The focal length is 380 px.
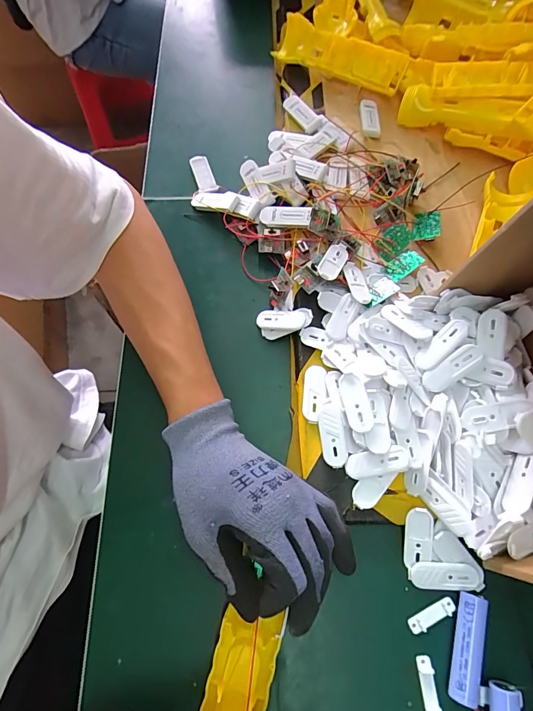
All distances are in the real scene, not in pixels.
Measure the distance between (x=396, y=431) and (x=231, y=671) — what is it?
8.06 inches

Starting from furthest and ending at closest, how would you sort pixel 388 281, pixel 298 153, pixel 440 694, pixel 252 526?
1. pixel 298 153
2. pixel 388 281
3. pixel 440 694
4. pixel 252 526

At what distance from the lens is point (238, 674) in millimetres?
264

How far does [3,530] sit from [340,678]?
11.98 inches

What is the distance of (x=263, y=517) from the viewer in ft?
0.78

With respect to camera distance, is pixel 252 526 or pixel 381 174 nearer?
pixel 252 526

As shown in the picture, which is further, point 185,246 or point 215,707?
point 185,246

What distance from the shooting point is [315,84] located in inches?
17.79

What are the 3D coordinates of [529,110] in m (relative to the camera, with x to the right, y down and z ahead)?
(0.255, -0.237, 0.370)

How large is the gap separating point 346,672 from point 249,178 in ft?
1.42

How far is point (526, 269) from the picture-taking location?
26.9 cm

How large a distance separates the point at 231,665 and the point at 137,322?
0.849ft

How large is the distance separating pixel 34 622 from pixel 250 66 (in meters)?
0.68

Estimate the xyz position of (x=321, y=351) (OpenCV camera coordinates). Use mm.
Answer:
(48, -4, 338)

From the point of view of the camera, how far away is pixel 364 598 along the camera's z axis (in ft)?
0.95

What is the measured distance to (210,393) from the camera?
0.30 meters

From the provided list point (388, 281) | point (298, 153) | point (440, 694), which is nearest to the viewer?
point (440, 694)

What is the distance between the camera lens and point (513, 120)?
377mm

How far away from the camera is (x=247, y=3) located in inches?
19.34

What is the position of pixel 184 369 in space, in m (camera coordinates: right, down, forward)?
(-0.063, 0.011, 0.294)

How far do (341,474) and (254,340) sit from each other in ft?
0.47

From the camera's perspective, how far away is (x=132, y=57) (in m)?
0.84

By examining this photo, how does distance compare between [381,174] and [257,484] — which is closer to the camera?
[257,484]
